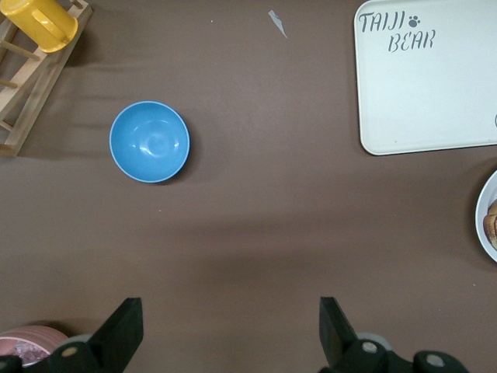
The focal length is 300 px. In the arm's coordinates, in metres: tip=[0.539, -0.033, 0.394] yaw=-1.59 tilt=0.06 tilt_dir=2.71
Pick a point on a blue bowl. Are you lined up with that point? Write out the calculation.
Blue bowl: at (149, 139)
Spot straight below the gripper: (250, 192)
Error right in the image ≈ -0.178 m
Error up in the image ≈ 0.102 m
Image right, in the arm's axes = (cos(yaw), sin(yaw)) = (cos(-1.59), sin(-1.59)) = (-0.019, -1.000)
Image up, in the arm's axes = (-sin(yaw), cos(yaw)) = (1.000, -0.019)
Move = error right × image right + error up × image up = -0.178 × (-0.019, -1.000) + 0.102 × (1.000, -0.019) = (0.105, 0.176) m
Target = tip + move = (0.539, -0.033) + (0.105, 0.176) = (0.644, 0.143) m
Length of the move = √(0.105² + 0.176²) = 0.205 m
Lined up (within 0.02 m)? 0.205 ≥ 0.02, so no
